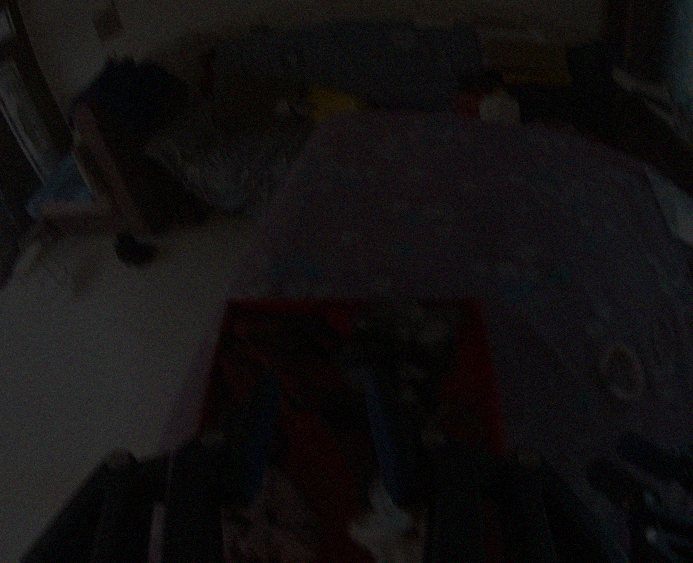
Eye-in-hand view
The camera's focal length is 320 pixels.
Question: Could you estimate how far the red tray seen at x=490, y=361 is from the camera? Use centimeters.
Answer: 24.1 centimeters, roughly.

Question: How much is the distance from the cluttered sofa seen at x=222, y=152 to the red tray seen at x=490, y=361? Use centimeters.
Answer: It's about 144.1 centimeters.

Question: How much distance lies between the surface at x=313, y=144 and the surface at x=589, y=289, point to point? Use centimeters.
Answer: ~49.4 centimeters

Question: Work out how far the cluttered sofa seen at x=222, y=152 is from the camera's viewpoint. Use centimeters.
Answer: I'd estimate 132.3 centimeters.

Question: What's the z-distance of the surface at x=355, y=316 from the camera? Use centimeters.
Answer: The surface at x=355, y=316 sits about 25.9 centimeters away.

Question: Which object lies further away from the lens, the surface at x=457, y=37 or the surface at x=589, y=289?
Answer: Looks like the surface at x=457, y=37.

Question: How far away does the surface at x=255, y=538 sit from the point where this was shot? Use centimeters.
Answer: Depth: 16.1 centimeters.

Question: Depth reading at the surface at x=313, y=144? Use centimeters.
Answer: 54.3 centimeters.

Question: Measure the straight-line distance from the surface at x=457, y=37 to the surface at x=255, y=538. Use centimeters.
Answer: It comes to 173.3 centimeters.

